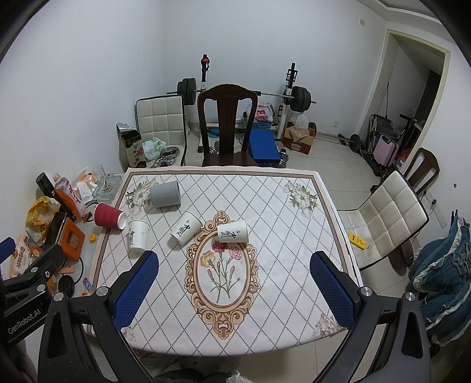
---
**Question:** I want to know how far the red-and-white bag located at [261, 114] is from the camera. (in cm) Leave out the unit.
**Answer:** 197

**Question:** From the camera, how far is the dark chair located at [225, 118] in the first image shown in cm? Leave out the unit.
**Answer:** 122

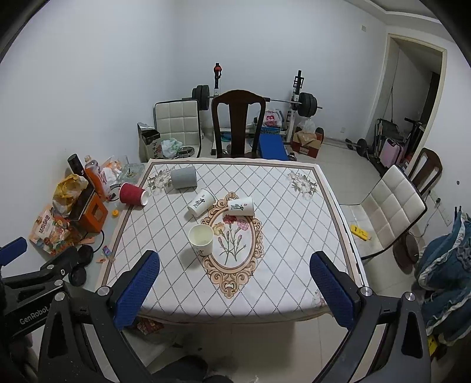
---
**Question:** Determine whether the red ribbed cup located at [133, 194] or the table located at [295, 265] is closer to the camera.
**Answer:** table

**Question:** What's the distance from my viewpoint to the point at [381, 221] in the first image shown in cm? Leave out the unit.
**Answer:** 88

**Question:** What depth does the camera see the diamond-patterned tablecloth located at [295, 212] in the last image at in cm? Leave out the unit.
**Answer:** 69

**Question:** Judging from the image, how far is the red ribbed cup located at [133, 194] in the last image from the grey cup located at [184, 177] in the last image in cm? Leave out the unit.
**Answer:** 22

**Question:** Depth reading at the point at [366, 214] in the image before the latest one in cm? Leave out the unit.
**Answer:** 100

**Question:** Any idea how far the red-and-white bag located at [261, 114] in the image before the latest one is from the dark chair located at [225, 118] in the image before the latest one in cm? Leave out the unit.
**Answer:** 94

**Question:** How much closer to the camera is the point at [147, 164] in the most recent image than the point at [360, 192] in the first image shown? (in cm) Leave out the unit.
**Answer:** 99

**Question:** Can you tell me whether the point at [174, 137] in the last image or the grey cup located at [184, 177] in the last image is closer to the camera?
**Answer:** grey cup located at [184, 177] in the last image

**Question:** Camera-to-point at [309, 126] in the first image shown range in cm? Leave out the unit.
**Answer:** 222

